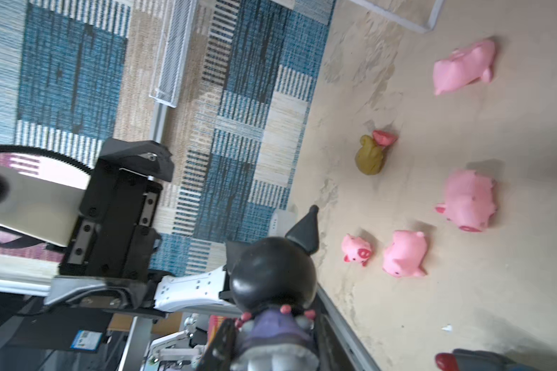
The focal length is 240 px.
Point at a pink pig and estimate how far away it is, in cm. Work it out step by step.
Location: (466, 67)
Edges: (459, 49), (468, 83)
Apparent size = √((468 − 459)² + (83 − 49)²) = 35 px
Actual size ≈ 2.7 cm
Depth = focal length × actual size ÷ apparent size = 240 × 2.7 ÷ 35 = 18.5 cm
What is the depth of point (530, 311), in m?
0.149
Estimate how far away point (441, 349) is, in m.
0.197
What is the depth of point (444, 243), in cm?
21.2
